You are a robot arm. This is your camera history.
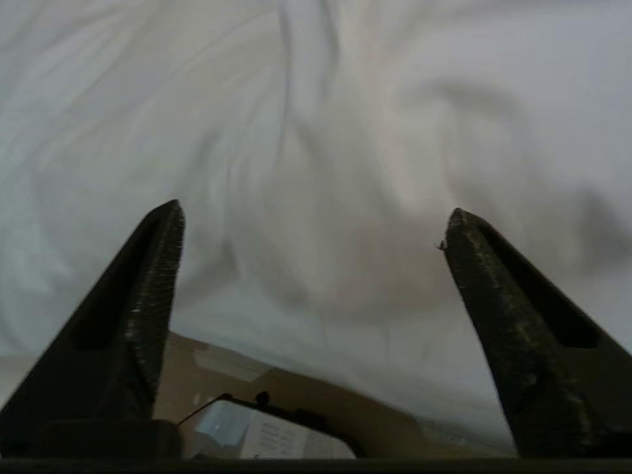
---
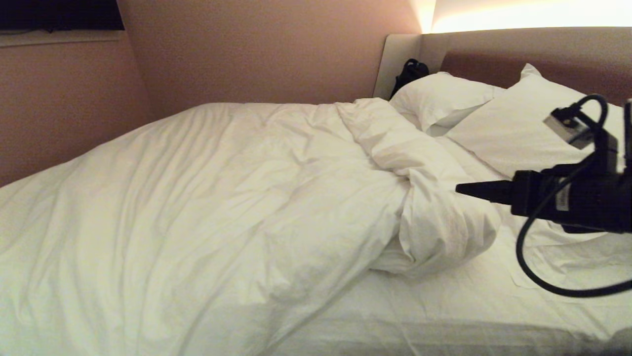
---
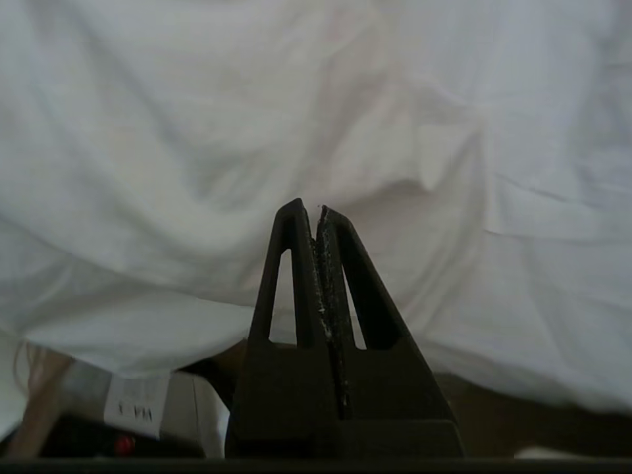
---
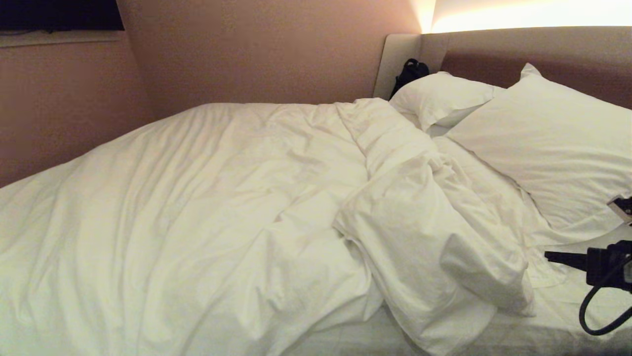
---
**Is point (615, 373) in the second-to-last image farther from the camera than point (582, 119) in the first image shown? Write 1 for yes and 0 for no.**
0

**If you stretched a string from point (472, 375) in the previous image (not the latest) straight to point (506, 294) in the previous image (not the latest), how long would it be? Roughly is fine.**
3 in

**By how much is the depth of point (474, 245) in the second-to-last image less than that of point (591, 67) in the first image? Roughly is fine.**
5 in

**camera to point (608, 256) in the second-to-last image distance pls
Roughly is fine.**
10 in

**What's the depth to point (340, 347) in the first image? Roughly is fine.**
16 in

